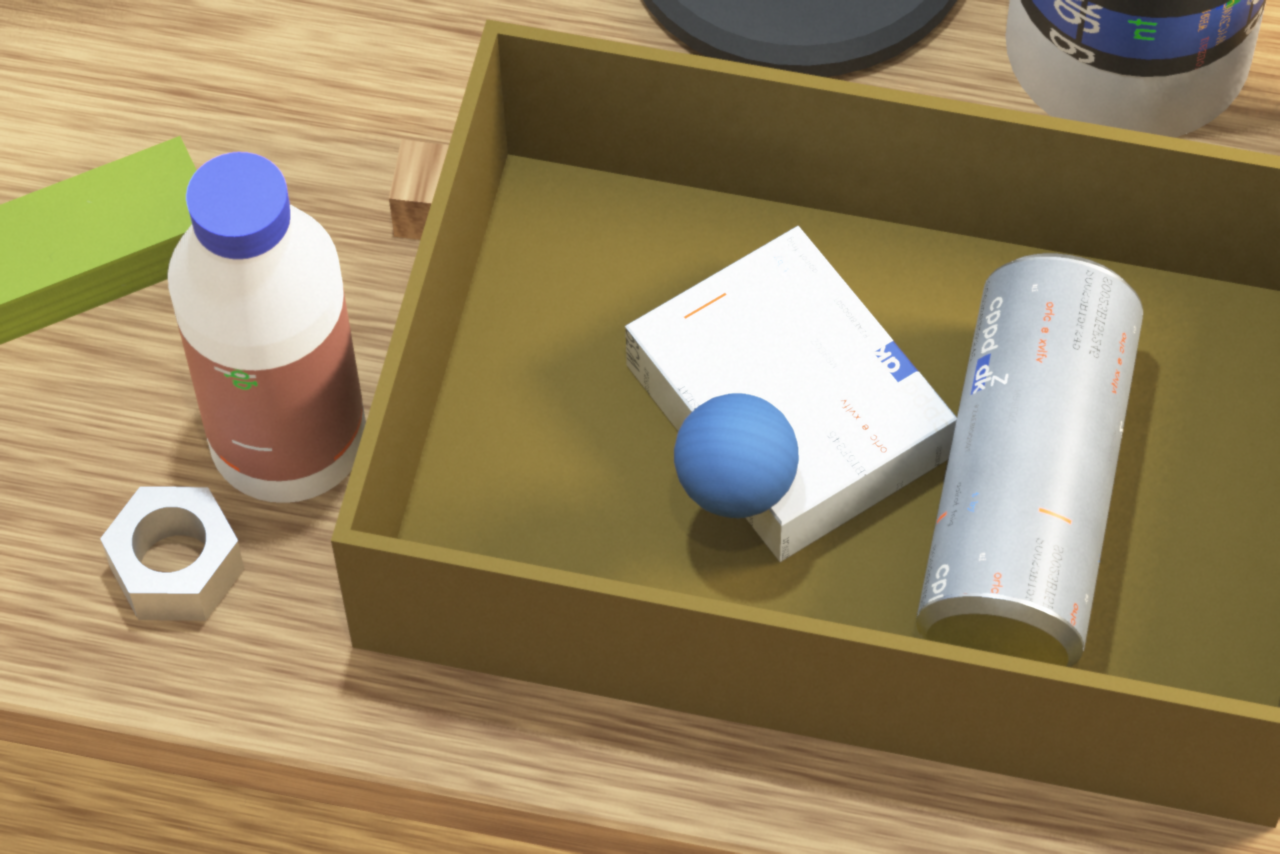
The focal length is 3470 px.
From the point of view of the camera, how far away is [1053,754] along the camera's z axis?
1.077 meters

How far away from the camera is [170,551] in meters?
1.142

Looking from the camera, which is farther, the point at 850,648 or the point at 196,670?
the point at 196,670

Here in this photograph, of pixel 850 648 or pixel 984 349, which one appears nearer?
pixel 850 648

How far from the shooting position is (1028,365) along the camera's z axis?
3.631 ft

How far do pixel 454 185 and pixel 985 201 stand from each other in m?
0.184

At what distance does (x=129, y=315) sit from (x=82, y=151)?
0.071 m

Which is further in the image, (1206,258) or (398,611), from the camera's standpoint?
(1206,258)

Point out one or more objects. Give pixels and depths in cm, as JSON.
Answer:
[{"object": "box", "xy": [806, 371], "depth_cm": 113.8}, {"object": "nut", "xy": [157, 524], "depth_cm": 113.5}]

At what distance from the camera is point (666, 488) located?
1.148m

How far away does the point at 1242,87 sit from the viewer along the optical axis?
122.7 cm

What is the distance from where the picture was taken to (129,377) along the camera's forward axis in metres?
1.175

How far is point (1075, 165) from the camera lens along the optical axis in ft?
3.752

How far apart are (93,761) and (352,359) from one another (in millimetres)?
771

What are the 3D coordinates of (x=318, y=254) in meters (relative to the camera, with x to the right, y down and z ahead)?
(-0.099, -0.053, 1.065)

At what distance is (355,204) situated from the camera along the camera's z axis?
1208 mm

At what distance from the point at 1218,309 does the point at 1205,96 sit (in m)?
0.078

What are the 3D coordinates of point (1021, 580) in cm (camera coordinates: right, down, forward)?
(11.8, 4.7, 106.8)
